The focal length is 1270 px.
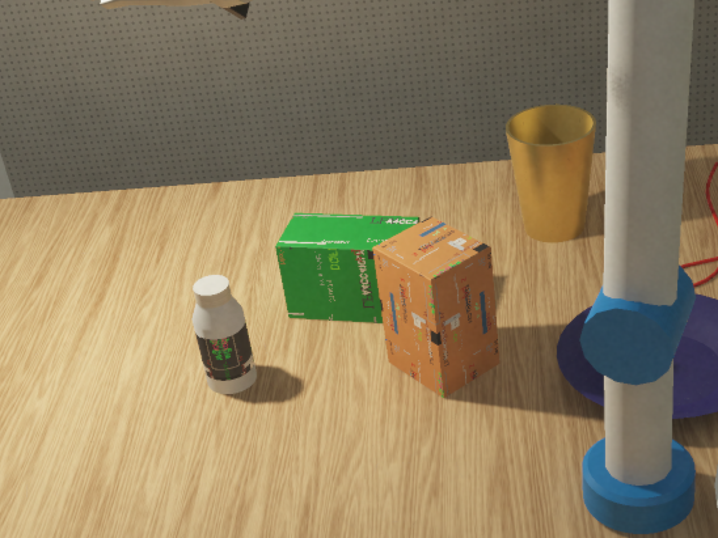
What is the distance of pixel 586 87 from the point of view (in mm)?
1537

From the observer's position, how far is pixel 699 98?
1.536m

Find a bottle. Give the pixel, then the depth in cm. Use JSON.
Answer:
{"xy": [223, 337], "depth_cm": 105.5}

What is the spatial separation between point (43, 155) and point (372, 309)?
0.675m

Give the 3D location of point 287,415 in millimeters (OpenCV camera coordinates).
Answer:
(-59, 122, 1054)

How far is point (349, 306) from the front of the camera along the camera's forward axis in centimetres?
114.5

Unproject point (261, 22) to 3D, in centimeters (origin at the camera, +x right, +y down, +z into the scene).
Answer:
(-11.6, -29.2, 151.9)

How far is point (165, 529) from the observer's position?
95.8 cm

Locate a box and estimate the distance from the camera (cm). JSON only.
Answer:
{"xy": [438, 305], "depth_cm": 99.8}

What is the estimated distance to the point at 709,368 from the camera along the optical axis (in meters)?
1.031

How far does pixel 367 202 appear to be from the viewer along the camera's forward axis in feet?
4.371

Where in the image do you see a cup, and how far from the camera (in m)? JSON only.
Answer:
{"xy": [552, 168], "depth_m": 1.168}

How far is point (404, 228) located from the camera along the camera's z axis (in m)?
1.126

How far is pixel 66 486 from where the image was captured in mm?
1013
